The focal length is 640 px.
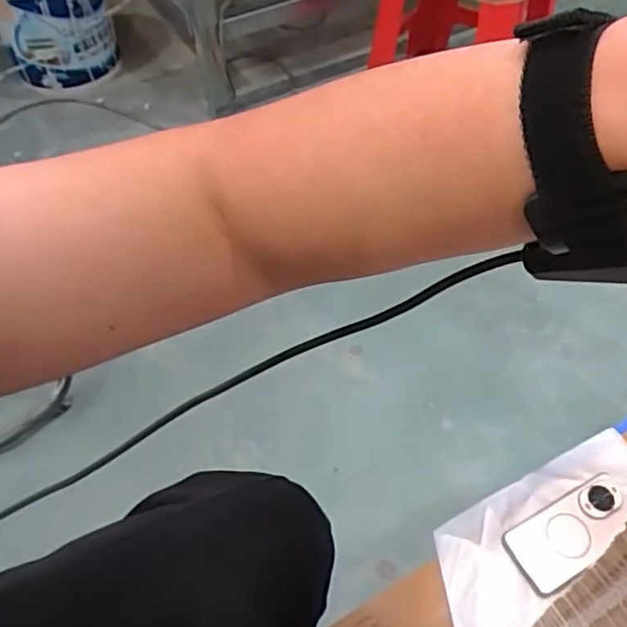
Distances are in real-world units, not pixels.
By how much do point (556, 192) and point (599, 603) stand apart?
0.473 m

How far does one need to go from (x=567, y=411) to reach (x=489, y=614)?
431mm

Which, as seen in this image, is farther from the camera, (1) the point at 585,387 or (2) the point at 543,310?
(2) the point at 543,310

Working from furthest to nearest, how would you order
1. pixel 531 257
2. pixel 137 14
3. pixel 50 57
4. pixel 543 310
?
pixel 137 14 → pixel 50 57 → pixel 543 310 → pixel 531 257

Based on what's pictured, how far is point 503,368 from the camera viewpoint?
3.653 feet

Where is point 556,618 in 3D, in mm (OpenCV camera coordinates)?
(232, 290, 625)

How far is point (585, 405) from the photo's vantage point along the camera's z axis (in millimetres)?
1062

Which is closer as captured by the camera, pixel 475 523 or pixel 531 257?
pixel 531 257

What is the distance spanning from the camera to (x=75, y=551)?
1.617 ft

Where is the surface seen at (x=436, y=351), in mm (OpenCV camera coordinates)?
(214, 66, 1115)

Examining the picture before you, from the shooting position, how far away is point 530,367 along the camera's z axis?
1.124 metres

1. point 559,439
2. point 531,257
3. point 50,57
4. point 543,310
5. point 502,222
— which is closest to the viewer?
point 502,222

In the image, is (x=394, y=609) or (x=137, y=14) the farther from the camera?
(x=137, y=14)

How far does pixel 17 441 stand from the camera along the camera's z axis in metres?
1.042

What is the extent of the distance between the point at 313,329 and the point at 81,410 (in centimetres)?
41.7

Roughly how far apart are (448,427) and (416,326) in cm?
20.6

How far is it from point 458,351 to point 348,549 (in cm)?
38.6

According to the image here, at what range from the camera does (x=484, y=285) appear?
123.8 cm

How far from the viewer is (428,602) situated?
74.7 cm

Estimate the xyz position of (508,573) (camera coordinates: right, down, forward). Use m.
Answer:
(0.225, 0.299, 0.754)

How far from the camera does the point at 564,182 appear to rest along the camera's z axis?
18.4 centimetres

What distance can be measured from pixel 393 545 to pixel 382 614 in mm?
197

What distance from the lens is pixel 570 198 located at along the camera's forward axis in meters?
0.185
